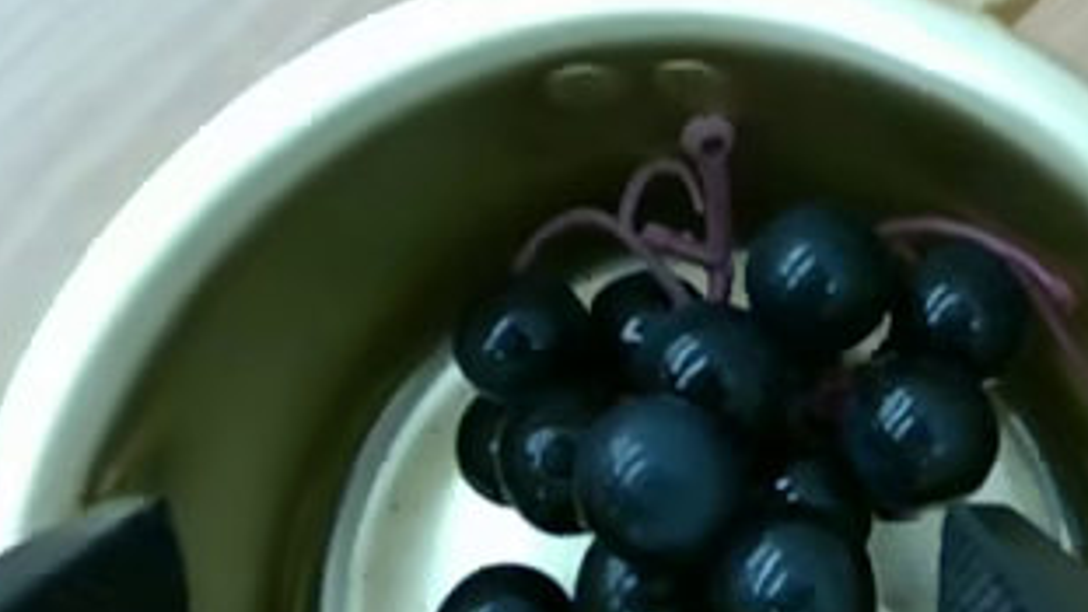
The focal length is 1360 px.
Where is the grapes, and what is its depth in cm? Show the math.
Pixel: (704, 501)
Edge pixels: (592, 426), (723, 531)
Size in pixels = sqrt((723 - 592)**2 + (531 - 426)**2) = 168 px
Physical size ~ 1.9 cm
Depth = focal length * physical size / size in pixels = 1360 * 1.9 / 168 = 15.4 cm
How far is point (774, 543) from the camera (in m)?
0.15
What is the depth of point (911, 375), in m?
0.16
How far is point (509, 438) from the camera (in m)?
0.18
